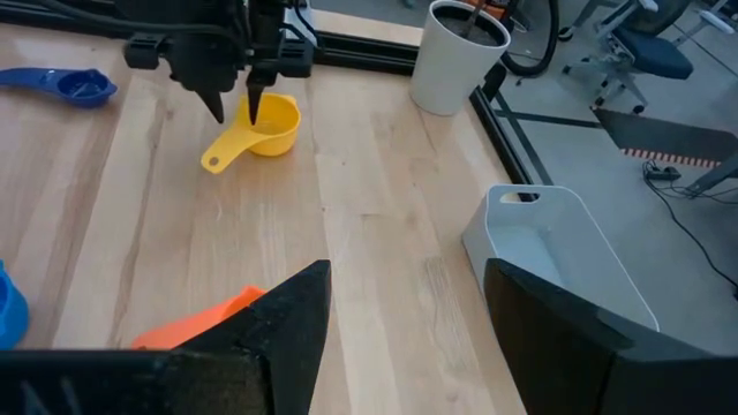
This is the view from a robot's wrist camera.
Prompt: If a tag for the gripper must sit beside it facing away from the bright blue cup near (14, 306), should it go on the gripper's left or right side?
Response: right

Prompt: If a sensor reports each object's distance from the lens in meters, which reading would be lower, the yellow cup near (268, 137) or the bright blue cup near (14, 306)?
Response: the bright blue cup

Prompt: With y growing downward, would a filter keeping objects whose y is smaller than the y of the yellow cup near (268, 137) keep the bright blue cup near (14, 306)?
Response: no

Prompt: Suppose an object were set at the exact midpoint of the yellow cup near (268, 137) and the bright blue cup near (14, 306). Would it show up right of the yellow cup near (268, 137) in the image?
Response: no

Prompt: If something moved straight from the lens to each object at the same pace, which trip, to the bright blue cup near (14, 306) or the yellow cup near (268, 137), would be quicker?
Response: the bright blue cup

